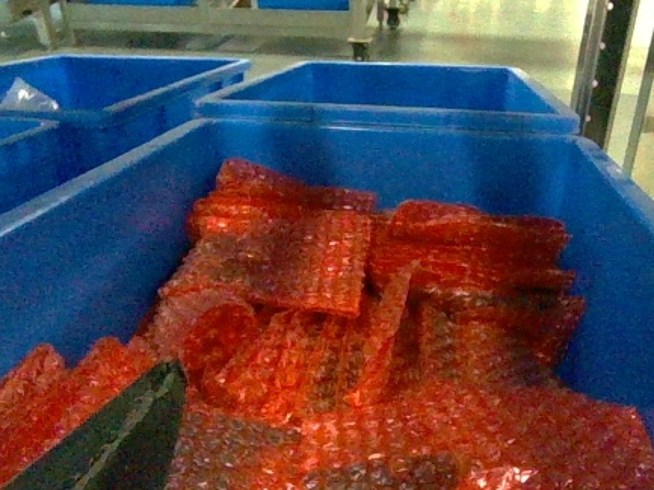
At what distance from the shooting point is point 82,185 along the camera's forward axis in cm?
36.9

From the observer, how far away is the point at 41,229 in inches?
12.91

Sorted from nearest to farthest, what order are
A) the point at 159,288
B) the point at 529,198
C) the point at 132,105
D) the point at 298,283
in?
1. the point at 298,283
2. the point at 159,288
3. the point at 529,198
4. the point at 132,105

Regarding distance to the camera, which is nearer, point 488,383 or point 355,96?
point 488,383

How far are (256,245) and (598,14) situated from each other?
1.747 ft

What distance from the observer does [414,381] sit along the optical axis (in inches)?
14.38

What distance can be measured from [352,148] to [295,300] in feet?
0.64

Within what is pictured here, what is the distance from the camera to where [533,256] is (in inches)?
17.61

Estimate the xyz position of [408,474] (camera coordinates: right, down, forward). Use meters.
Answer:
(0.034, 0.095, 0.250)

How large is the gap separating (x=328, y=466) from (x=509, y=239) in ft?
0.82

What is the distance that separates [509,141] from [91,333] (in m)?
0.36

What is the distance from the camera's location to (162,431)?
0.09 meters

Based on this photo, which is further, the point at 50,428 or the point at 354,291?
the point at 354,291

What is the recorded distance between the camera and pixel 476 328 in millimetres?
411

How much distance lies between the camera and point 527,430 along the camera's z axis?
0.844 ft

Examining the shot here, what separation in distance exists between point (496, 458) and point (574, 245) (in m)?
0.25

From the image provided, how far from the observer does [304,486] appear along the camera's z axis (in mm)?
254

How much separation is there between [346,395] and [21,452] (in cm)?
14.4

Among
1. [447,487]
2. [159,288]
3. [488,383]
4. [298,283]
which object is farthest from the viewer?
[159,288]

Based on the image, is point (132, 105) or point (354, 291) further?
point (132, 105)

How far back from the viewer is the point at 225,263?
44.1 cm

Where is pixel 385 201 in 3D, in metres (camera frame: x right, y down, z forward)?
(0.054, -0.039, 0.551)

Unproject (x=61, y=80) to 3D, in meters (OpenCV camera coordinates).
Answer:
(-0.438, -0.272, 1.031)
